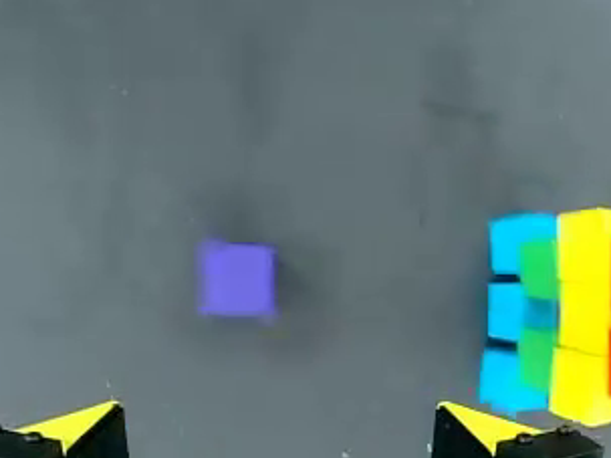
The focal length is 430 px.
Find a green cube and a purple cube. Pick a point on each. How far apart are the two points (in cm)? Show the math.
Green cube: at (539, 273), depth ≈ 18.4 cm
Purple cube: at (234, 273), depth ≈ 17.8 cm
Offset in the image plane ≈ 14.5 cm
Depth offset = 18.4 − 17.8 = 0.6 cm
Straight-line distance = √(offset in the image plane² + depth offset²) = √(14.5² + 0.6²) = 14.5 cm
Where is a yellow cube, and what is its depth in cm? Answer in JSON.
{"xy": [589, 233], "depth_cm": 15.1}
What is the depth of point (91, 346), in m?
0.196
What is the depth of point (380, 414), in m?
0.213
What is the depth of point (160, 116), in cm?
20.7
